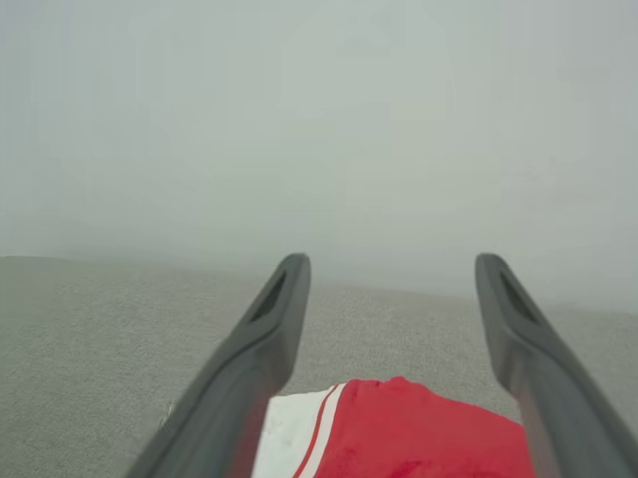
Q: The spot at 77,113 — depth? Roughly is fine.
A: 76 cm
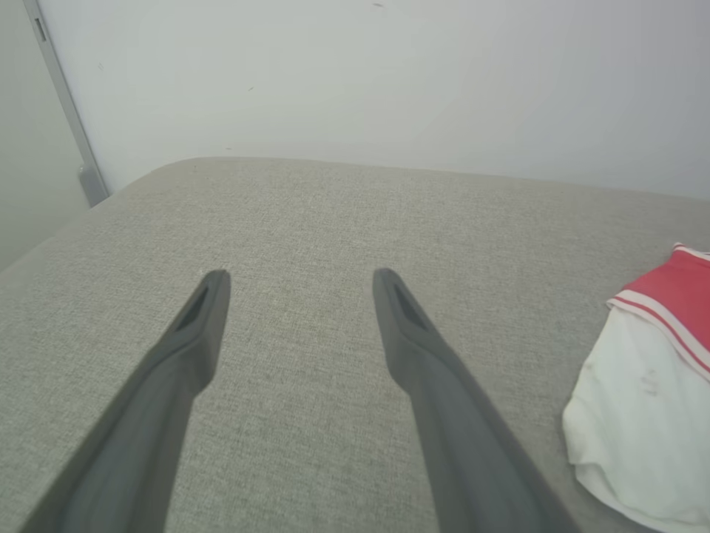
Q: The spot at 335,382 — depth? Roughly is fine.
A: 20 cm
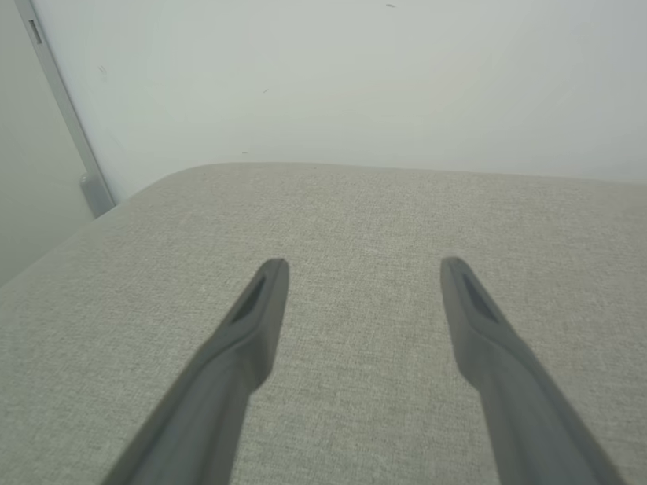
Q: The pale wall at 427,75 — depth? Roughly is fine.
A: 56 cm
